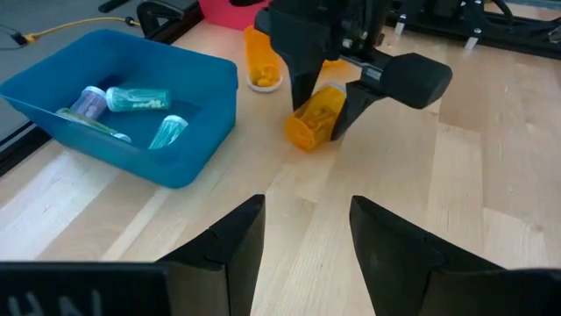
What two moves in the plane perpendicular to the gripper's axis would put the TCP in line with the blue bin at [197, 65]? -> 10.1 centimetres left and 4.8 centimetres up
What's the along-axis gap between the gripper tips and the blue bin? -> 21.9 centimetres
